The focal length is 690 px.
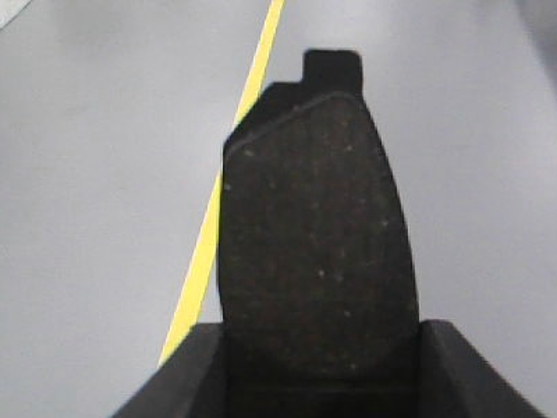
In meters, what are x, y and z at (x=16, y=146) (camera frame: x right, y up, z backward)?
(-0.829, 0.197, -2.243)

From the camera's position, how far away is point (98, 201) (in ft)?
6.377

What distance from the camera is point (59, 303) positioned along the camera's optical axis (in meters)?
1.641

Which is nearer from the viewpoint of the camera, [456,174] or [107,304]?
[107,304]

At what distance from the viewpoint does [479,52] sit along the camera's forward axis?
7.963ft

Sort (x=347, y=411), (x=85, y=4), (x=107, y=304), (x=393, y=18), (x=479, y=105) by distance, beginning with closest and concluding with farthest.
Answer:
(x=347, y=411)
(x=107, y=304)
(x=479, y=105)
(x=393, y=18)
(x=85, y=4)

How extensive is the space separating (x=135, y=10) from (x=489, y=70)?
1.612m

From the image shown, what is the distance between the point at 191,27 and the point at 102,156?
37.73 inches

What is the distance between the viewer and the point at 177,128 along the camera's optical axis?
2.215 m

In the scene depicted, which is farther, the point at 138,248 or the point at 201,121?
the point at 201,121

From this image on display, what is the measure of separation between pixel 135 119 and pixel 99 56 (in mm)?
566

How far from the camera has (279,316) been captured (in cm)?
12.1

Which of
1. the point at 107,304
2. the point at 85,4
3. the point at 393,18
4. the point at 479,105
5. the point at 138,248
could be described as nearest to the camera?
the point at 107,304

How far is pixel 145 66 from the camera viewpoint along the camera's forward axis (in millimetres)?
2607

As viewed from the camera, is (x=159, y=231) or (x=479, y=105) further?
(x=479, y=105)

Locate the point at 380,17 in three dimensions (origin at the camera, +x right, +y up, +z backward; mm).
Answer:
(413, 775, -2751)

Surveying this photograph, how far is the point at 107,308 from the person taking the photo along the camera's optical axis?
1.601 m

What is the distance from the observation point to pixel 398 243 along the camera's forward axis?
0.408 ft

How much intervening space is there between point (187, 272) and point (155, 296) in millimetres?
95

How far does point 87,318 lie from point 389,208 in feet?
5.082

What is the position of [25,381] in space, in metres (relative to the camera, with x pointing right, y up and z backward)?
(-0.521, -0.356, -1.469)

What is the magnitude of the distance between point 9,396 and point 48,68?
1575mm

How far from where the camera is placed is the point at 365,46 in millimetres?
2529
